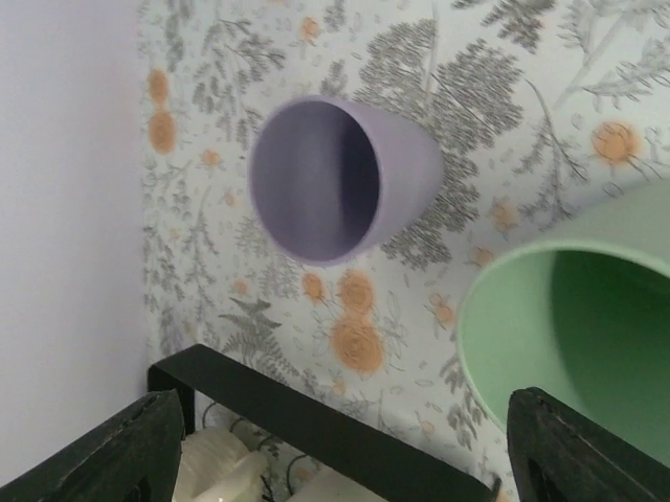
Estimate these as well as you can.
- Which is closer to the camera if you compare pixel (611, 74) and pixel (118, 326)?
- Pixel (611, 74), it seems.
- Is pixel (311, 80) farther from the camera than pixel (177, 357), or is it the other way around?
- Probably pixel (177, 357).
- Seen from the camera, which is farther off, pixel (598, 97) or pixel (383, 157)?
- Pixel (598, 97) is the more distant one.
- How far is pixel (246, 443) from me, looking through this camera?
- 17.1 inches or so.
